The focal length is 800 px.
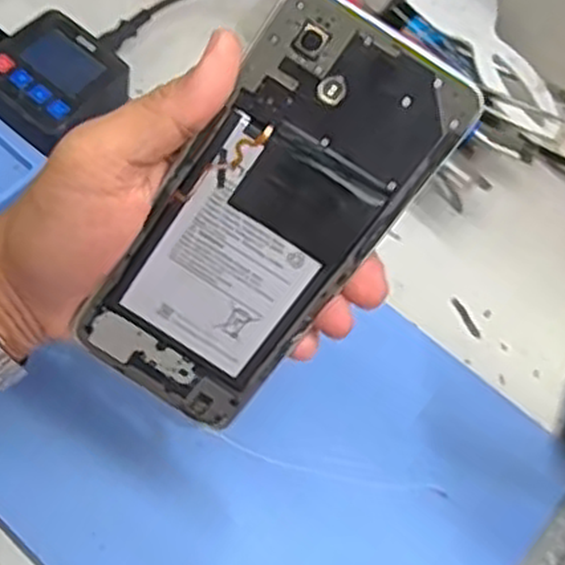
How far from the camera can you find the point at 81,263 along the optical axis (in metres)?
0.286

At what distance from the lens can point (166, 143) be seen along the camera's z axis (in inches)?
10.67

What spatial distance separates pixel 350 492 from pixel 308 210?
0.170 m

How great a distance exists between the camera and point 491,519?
413 millimetres

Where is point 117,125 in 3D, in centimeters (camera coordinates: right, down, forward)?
(-5.7, -5.4, 26.7)

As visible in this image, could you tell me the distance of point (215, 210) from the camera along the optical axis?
0.293 m

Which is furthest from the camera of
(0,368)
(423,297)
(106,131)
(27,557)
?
(423,297)

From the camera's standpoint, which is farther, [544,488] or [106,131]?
[544,488]

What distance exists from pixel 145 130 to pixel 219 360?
0.322ft

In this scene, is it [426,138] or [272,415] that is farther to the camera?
[272,415]

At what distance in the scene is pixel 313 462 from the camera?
1.330 feet

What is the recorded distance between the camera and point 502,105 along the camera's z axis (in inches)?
19.35

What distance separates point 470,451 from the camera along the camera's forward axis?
1.394ft

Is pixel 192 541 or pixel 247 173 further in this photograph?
pixel 192 541

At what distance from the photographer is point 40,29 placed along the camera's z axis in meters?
0.444

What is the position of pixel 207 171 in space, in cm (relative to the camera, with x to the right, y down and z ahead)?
(-2.8, -4.0, 28.7)

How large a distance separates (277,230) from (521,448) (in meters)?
0.207

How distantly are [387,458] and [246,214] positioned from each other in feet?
0.576

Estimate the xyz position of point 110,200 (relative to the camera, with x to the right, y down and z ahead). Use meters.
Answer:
(-0.060, -0.029, 0.272)

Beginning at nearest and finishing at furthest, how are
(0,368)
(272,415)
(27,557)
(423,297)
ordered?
1. (0,368)
2. (27,557)
3. (272,415)
4. (423,297)

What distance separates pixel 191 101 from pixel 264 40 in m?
0.032

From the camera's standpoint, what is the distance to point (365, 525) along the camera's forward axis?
0.399 metres

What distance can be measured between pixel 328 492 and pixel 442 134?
195mm
